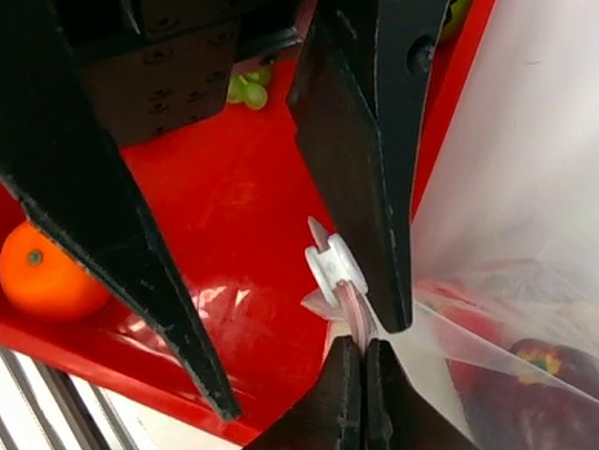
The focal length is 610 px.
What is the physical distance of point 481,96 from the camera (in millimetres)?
451

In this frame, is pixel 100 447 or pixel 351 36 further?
pixel 100 447

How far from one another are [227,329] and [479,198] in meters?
0.205

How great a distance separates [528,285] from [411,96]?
1.033 feet

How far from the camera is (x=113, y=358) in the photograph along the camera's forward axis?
1.299 ft

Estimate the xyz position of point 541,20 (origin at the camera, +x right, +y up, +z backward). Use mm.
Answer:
(187, 158, -459)

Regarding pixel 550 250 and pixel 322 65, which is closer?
pixel 322 65

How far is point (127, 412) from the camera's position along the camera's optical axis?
0.437 metres

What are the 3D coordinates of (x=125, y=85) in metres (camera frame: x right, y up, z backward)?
(-0.039, 0.031, -0.144)

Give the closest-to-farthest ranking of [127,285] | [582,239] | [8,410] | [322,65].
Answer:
1. [127,285]
2. [322,65]
3. [582,239]
4. [8,410]

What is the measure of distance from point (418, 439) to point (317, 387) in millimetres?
29

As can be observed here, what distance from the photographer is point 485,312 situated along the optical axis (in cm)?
40.3

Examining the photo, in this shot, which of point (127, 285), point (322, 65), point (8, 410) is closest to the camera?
point (127, 285)

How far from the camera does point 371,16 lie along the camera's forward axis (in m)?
0.117

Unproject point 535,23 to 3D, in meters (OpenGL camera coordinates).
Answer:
(0.182, 0.155, -0.459)

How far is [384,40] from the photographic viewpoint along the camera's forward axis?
12.0 centimetres

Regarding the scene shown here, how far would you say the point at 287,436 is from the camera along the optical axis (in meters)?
0.085

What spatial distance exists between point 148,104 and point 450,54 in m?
0.299

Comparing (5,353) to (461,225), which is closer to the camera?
(461,225)

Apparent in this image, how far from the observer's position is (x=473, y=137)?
0.444 metres

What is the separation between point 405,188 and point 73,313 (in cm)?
33.7

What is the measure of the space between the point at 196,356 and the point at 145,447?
1.073 feet

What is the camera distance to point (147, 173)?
18.76 inches
